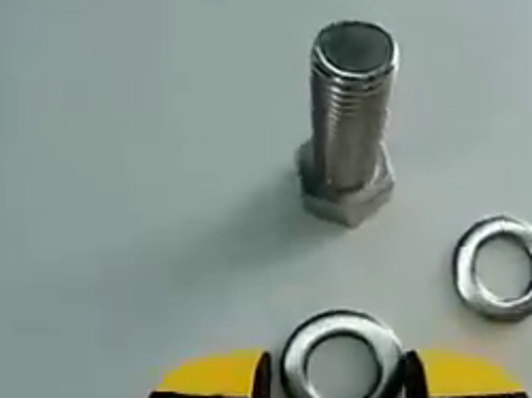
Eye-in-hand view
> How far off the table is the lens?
13.5 cm
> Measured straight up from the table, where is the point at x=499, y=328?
0.0 cm
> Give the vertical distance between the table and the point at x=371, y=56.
6.6 cm
